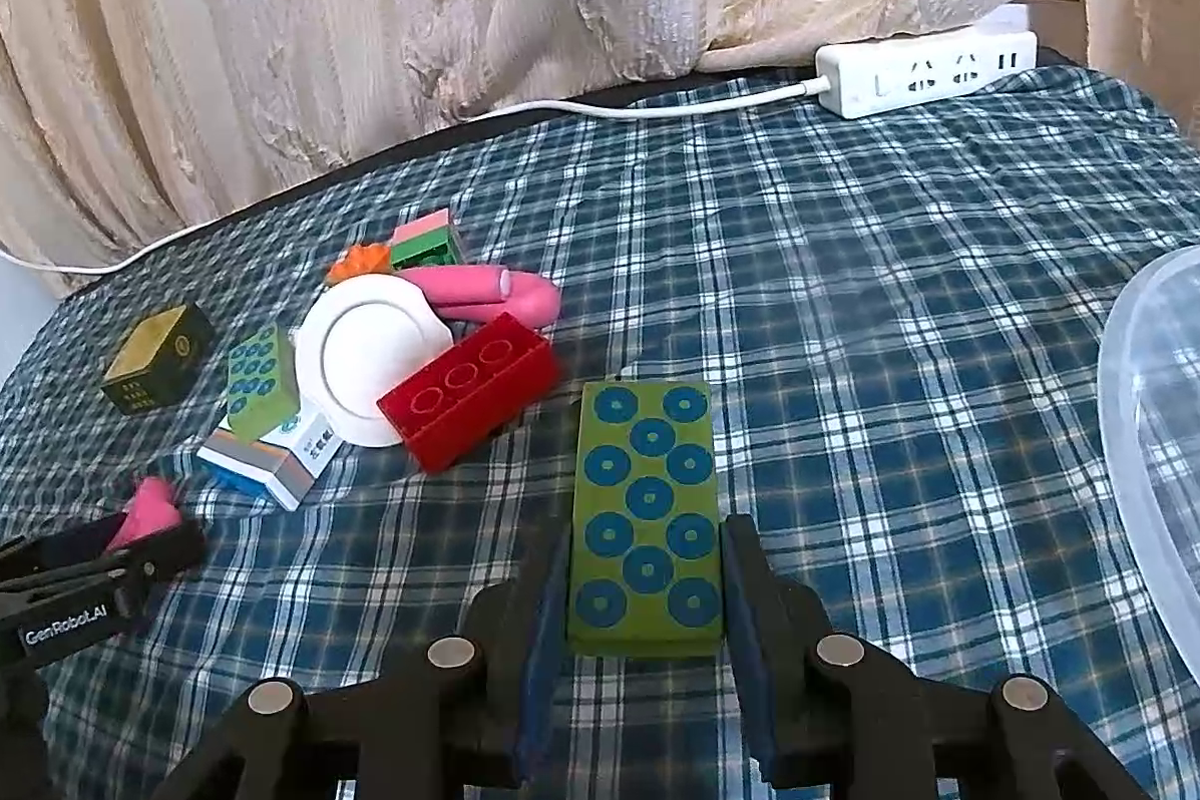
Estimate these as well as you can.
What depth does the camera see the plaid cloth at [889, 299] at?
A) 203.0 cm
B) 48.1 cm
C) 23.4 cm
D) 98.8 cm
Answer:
C
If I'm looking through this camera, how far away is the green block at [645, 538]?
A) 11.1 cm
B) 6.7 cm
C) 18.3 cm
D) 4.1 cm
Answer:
A
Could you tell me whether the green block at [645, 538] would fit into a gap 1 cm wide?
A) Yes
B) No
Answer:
B
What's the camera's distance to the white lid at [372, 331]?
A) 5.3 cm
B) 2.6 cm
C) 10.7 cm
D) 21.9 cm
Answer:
D
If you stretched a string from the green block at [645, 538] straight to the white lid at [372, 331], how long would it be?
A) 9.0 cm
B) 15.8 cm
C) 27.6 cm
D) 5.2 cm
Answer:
B
